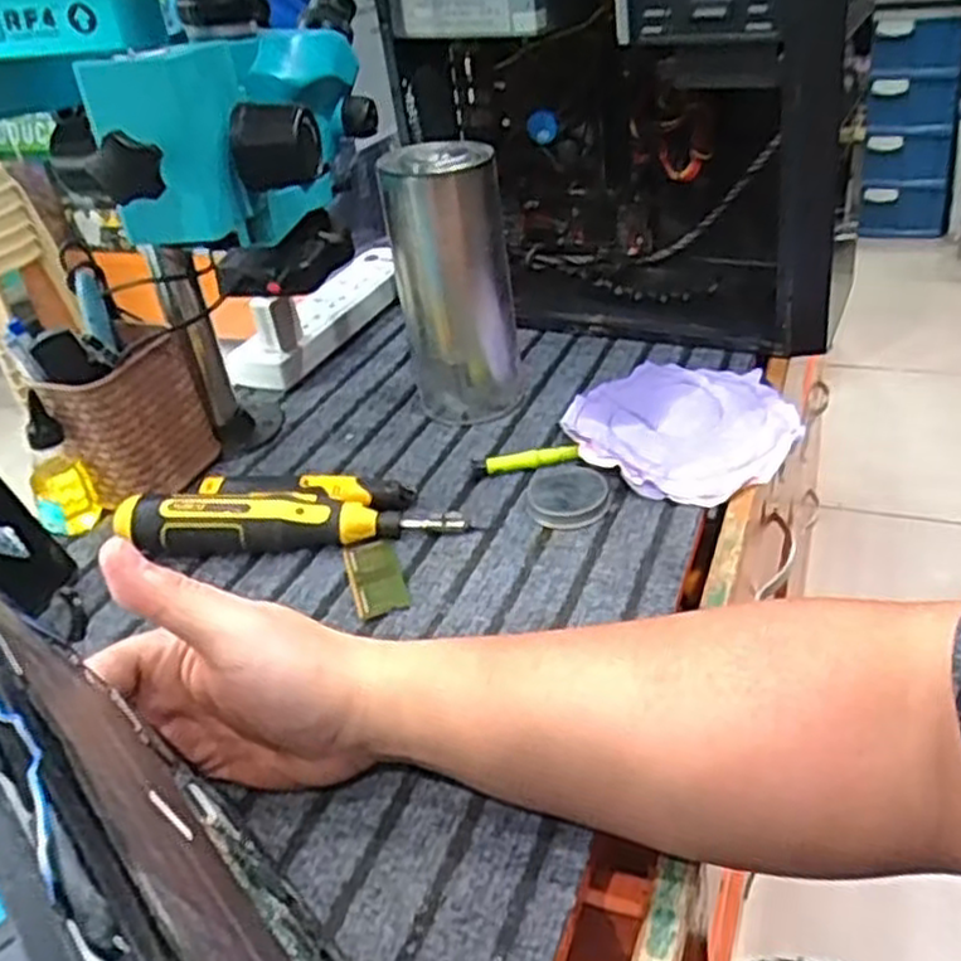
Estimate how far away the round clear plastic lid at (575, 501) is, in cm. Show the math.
Opposite edges: (527, 496), (611, 496)
Physical size ~ 5.6 cm
Size in the image = 611 - 527 = 84 px
Focal length ~ 890 px
Depth = focal length * physical size / size in the image = 890 * 5.6 / 84 = 59.3 cm
